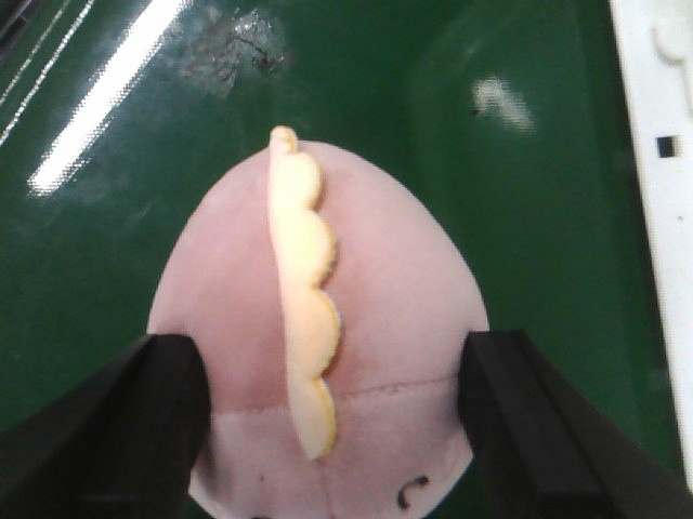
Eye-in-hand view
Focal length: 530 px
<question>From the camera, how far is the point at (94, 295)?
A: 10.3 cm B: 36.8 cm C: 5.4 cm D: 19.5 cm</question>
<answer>D: 19.5 cm</answer>
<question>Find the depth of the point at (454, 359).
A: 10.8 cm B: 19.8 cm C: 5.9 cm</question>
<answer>A: 10.8 cm</answer>
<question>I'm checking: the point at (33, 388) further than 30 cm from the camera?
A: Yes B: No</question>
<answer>B: No</answer>
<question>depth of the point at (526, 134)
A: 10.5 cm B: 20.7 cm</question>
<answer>B: 20.7 cm</answer>
